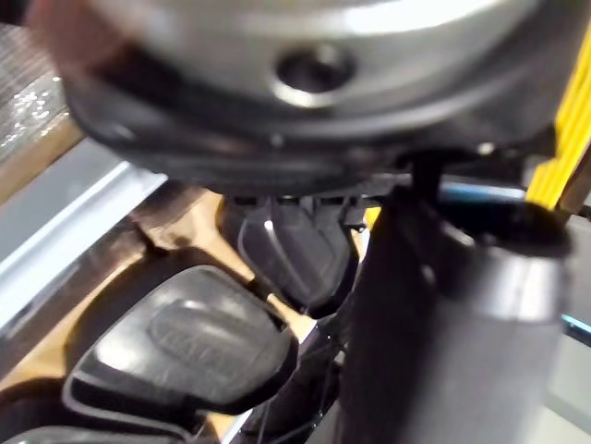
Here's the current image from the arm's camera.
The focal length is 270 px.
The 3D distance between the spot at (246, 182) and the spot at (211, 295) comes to 8.7 in.
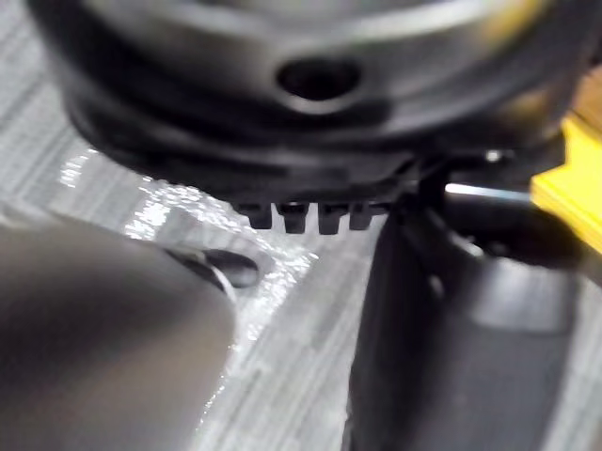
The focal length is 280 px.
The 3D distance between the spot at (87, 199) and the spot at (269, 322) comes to 16.5 in.
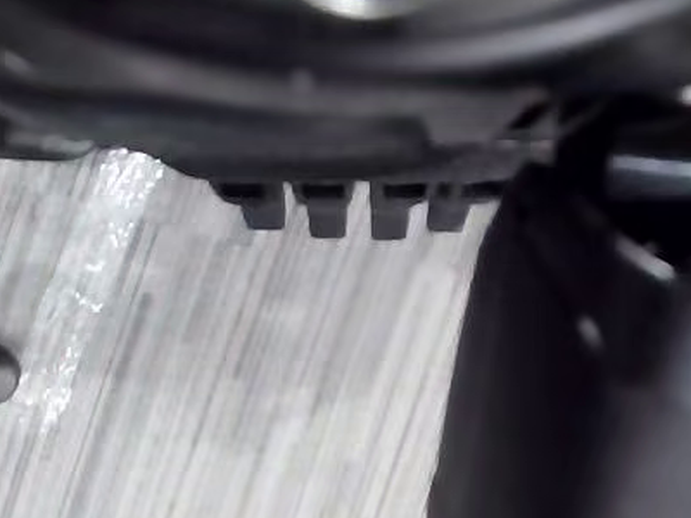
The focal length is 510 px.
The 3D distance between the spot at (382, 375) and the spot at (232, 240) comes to 11.9 in.
